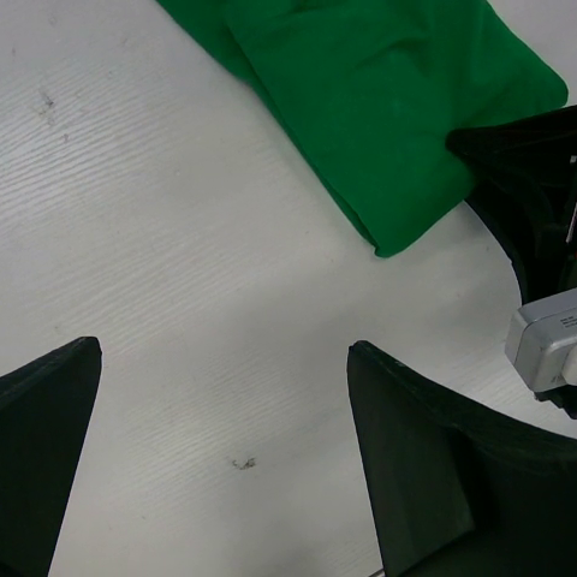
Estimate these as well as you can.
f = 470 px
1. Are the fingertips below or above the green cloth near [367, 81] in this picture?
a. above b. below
b. below
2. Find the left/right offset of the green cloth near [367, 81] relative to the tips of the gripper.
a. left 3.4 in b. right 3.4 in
b. right 3.4 in
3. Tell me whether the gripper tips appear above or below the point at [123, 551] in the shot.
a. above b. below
a. above
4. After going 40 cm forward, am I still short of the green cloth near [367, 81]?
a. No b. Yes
a. No
